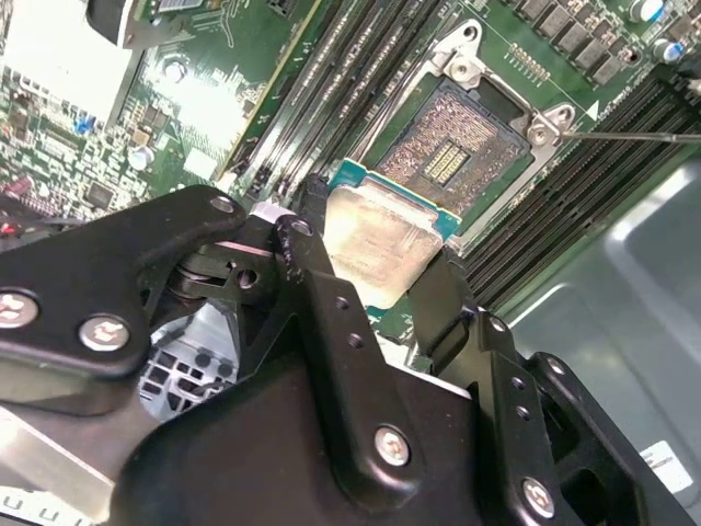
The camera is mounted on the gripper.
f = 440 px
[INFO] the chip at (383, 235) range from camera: 146 mm
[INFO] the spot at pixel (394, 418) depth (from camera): 66 mm
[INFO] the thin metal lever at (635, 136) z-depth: 190 mm
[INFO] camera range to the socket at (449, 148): 199 mm
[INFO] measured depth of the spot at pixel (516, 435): 76 mm
